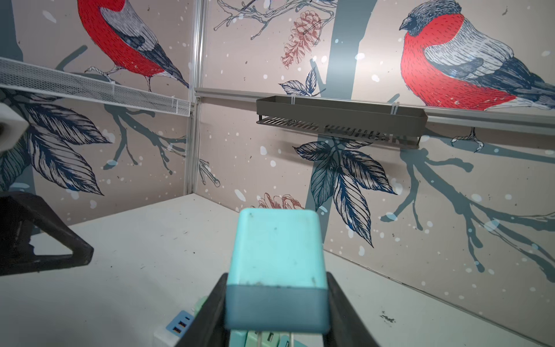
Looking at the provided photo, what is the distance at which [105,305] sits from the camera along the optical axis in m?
0.336

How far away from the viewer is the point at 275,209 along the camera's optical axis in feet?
0.318

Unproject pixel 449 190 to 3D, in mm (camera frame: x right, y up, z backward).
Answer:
(433, -47, -488)

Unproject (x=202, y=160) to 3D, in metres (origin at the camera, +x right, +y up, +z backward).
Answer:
(-0.337, 0.044, -0.889)

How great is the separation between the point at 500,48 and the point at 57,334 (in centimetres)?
94.7

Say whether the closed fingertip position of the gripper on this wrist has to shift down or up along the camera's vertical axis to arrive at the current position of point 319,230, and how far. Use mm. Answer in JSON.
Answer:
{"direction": "up", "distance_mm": 24}

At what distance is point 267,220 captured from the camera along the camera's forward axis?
93mm

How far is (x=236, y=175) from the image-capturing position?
807 mm

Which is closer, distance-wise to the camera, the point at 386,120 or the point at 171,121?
the point at 386,120

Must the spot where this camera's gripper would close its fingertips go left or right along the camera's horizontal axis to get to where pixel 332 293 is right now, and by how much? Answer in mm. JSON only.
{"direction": "right", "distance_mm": 23}

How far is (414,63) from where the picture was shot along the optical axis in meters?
0.499

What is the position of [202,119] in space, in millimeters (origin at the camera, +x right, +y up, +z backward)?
(-328, 210, -861)

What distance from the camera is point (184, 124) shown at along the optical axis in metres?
0.844

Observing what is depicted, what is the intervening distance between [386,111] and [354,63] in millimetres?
177

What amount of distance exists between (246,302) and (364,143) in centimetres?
58.2

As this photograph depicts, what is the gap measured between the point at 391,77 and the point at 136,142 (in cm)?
84.1

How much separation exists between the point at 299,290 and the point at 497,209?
623 mm

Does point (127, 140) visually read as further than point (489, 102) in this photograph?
Yes

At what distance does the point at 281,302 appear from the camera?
0.073 metres

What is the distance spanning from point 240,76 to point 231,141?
23.9 centimetres

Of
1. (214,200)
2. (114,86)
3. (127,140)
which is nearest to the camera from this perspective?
(114,86)

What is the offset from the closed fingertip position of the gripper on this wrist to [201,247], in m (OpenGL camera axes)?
(-0.201, -0.144, -0.430)

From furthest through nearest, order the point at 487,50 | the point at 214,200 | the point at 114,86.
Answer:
1. the point at 214,200
2. the point at 114,86
3. the point at 487,50

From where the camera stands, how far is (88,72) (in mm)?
551

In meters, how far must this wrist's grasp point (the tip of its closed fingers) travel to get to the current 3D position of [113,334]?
0.371

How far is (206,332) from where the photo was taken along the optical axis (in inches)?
2.42
